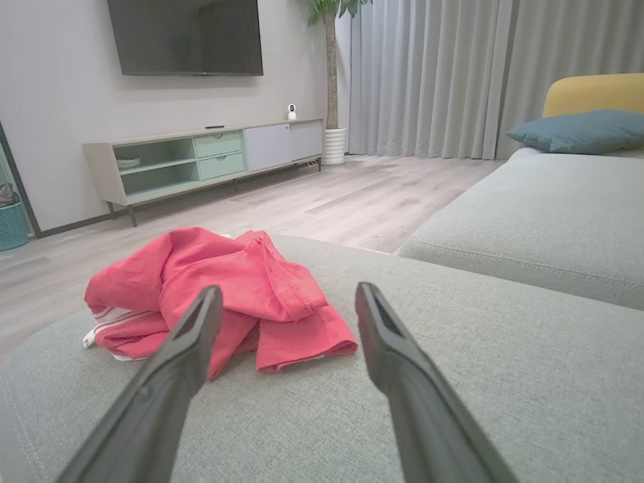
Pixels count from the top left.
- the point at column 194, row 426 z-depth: 23.1 centimeters
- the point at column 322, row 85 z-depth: 366.2 centimeters
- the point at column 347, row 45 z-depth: 393.0 centimeters
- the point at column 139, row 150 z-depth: 204.8 centimeters
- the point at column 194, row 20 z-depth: 229.6 centimeters
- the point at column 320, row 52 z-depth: 355.7 centimeters
